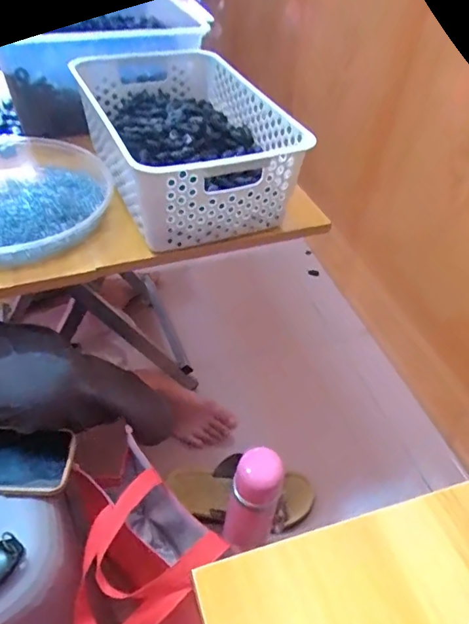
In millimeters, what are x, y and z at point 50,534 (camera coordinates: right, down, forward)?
(-196, 238, 528)

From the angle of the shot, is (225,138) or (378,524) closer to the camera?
(378,524)

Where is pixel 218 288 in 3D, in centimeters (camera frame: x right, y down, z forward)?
(-4.3, -6.5, 133.8)

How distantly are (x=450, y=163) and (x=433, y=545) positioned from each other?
0.639m

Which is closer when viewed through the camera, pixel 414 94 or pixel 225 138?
pixel 225 138

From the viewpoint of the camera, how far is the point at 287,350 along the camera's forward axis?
1.404 meters

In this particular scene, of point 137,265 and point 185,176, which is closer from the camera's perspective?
point 185,176

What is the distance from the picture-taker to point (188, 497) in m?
0.834

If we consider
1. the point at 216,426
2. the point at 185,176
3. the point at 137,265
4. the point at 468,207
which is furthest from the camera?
the point at 216,426

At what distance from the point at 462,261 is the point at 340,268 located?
1.336ft

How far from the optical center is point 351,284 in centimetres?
117.6

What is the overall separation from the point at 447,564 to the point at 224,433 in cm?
61.2

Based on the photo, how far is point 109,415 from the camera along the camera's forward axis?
2.203 feet

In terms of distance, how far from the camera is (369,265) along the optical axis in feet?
3.626

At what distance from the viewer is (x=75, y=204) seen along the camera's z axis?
0.538m

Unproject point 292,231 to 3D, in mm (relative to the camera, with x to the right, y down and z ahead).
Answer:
(71, -99, 602)

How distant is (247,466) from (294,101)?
0.948 m

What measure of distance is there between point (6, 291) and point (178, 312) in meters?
0.824

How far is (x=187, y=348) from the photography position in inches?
52.86

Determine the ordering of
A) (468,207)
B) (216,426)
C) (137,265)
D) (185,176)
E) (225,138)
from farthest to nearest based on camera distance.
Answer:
(216,426) → (468,207) → (225,138) → (137,265) → (185,176)

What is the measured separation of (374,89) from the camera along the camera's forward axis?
3.329 ft

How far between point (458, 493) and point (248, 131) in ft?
1.514

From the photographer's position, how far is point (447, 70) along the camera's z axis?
797 mm
